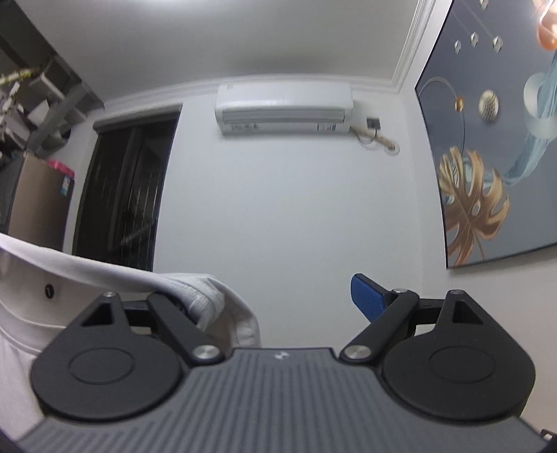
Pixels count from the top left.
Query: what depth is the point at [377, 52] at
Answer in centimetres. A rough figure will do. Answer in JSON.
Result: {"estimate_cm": 124}
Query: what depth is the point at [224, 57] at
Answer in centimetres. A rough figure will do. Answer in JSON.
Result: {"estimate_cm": 140}
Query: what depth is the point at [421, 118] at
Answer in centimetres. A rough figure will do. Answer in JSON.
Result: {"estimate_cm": 117}
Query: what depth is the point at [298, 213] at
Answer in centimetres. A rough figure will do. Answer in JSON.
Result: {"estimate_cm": 131}
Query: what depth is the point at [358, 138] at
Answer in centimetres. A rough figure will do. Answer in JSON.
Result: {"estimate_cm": 139}
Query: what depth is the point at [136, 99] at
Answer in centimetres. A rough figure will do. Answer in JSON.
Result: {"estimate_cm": 170}
